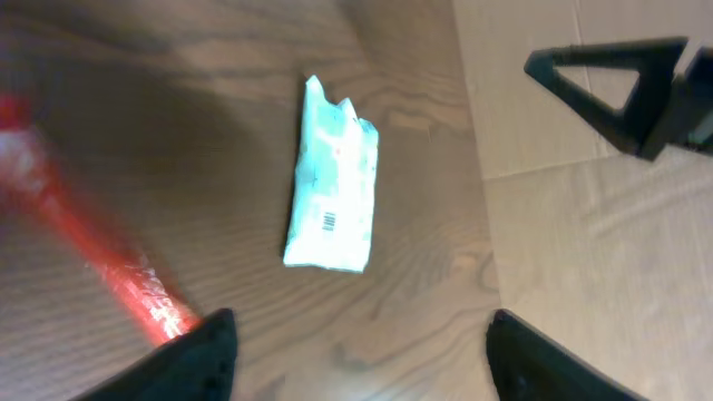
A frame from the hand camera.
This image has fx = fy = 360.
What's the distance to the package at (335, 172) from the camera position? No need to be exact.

Around 26 cm.

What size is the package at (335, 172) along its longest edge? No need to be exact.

I'd guess 13 cm.

